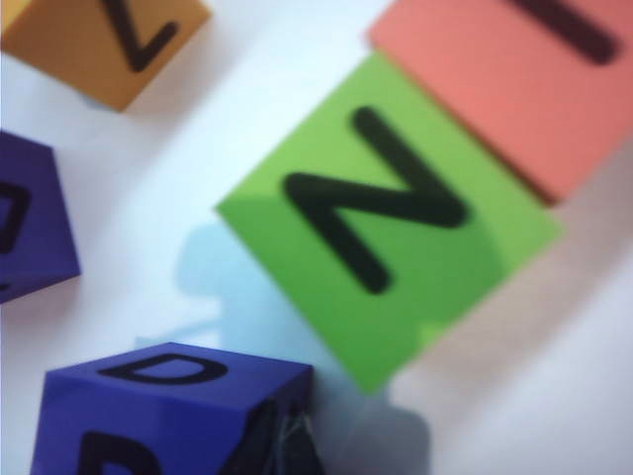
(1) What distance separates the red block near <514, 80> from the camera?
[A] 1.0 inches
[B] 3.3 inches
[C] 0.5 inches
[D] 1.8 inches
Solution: [B]
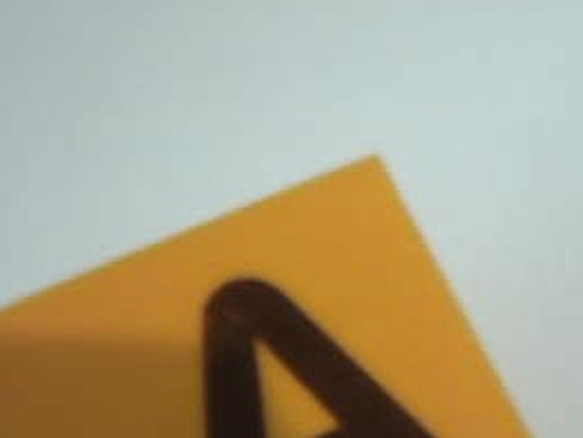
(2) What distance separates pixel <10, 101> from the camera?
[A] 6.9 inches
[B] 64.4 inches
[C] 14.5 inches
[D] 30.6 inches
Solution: [A]
